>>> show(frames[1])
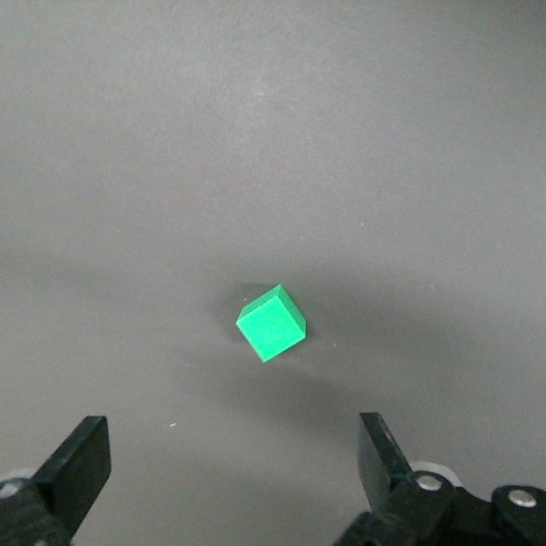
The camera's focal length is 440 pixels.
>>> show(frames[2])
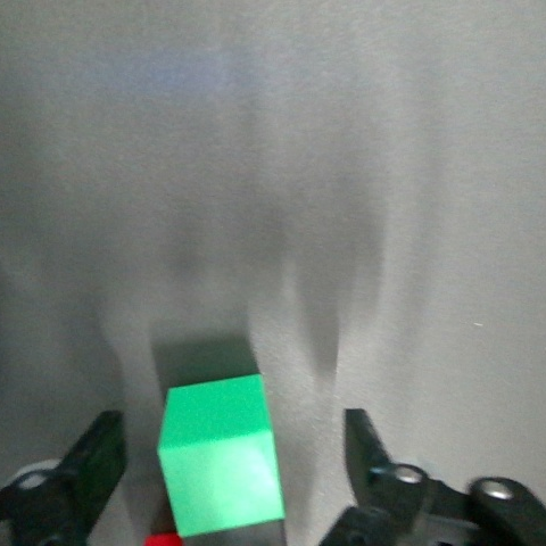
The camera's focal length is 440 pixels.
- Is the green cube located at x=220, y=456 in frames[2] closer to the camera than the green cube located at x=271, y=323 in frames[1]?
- yes
